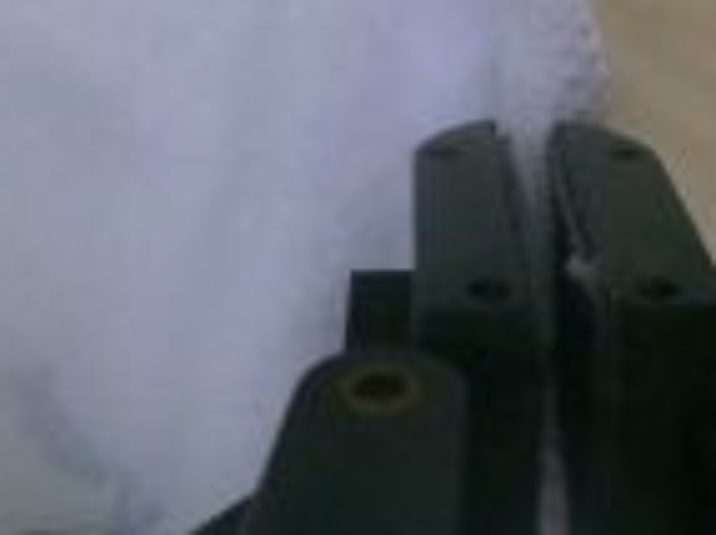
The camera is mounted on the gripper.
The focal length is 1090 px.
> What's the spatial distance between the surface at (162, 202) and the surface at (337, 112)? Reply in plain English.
Straight line: 0.020m.
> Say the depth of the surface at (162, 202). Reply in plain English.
I'd say 0.113m.
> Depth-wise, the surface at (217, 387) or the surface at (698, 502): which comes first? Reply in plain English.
The surface at (698, 502) is nearer the lens.
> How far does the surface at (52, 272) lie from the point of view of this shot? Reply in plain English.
I'd say 0.111m.
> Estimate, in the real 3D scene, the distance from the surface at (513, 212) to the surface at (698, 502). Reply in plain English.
approx 0.027m
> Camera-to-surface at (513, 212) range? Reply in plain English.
Roughly 0.089m.
